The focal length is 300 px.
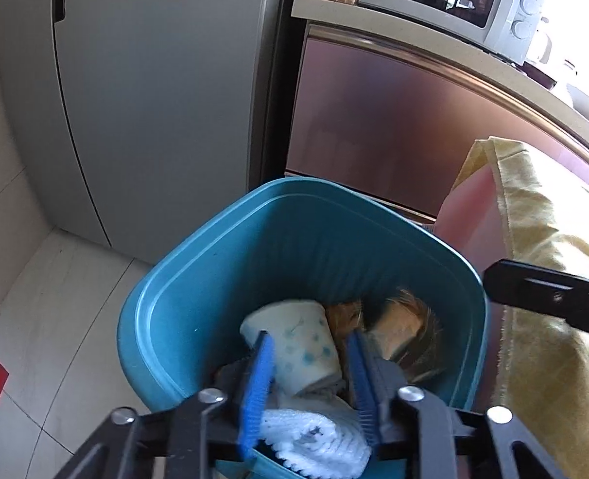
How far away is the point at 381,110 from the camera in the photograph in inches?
18.87

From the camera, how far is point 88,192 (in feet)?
2.315

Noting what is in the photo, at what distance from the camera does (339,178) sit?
23.83 inches

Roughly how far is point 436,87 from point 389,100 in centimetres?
8.7

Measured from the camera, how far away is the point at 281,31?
41.6cm

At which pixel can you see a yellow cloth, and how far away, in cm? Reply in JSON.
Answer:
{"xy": [545, 249], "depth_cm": 15.0}

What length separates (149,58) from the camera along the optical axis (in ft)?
1.345

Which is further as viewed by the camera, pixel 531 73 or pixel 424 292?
pixel 531 73

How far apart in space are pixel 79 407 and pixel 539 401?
0.954m

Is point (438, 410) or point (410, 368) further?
point (410, 368)

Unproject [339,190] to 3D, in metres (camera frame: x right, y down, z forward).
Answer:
(0.034, -0.037, 0.224)

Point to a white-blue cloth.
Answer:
[320,439]

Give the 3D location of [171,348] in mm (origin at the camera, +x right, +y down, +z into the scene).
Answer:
(-79, 68, 170)

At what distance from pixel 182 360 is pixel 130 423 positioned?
0.140 m

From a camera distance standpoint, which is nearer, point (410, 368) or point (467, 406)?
point (467, 406)

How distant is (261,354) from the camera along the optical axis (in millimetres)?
103

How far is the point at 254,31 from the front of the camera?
357 mm

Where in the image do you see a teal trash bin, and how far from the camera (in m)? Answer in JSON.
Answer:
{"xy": [190, 298], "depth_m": 0.186}

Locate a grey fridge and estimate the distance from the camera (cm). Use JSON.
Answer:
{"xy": [151, 93], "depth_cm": 46.0}

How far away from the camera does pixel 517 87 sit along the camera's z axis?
35.2cm

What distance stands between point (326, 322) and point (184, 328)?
0.133 m
